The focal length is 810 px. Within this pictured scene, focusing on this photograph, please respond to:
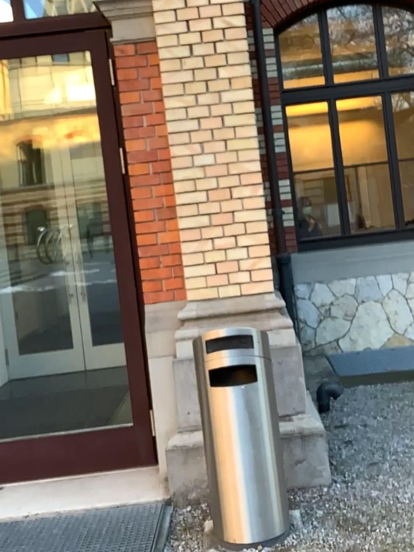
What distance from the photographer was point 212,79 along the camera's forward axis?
4571mm

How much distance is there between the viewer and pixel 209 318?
4650mm

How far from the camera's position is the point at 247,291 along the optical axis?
4.67 metres

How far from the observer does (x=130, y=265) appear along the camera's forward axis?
4.96 m

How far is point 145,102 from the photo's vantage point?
15.6 ft

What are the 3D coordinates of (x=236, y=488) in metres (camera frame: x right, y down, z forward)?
(0.14, 1.00, 3.87)

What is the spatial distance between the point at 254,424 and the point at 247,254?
1.10 meters

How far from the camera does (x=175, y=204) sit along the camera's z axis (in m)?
4.71

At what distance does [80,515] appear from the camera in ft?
14.5

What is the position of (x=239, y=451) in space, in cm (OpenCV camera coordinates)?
(16, 83, 389)

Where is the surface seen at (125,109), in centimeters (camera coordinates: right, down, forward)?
(-49, -99, 483)

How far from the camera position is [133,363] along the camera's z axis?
507 cm

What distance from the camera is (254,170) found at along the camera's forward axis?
4654mm
